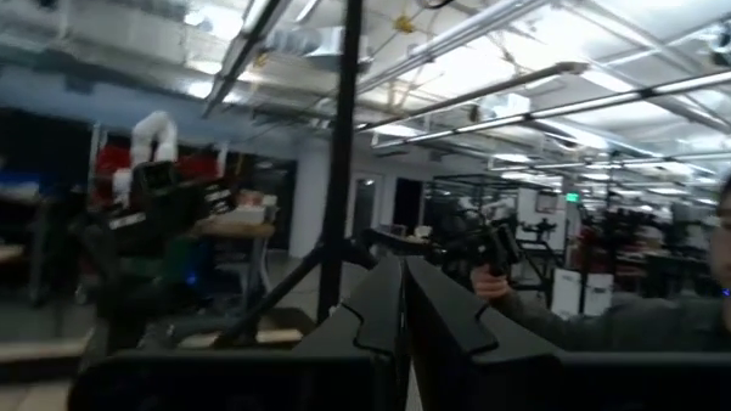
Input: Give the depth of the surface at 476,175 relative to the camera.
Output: around 16.5 feet
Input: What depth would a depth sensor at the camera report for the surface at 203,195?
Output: around 1.8 feet
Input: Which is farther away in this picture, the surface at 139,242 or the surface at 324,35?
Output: the surface at 324,35
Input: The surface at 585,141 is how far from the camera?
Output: around 15.0 feet
